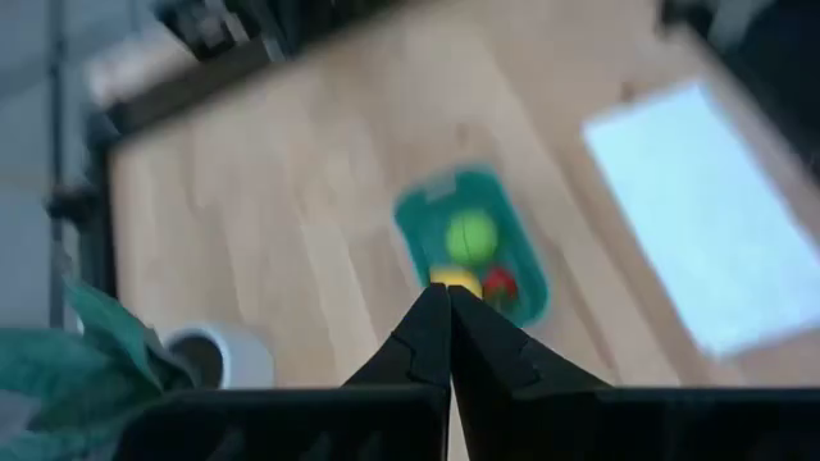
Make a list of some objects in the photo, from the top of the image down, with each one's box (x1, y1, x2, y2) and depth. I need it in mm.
white paper sheet: [584, 82, 820, 356], 346 mm
green plastic tray: [395, 165, 548, 328], 423 mm
green ball: [446, 210, 498, 266], 396 mm
red strawberry: [483, 266, 518, 309], 380 mm
white cup: [163, 323, 274, 389], 377 mm

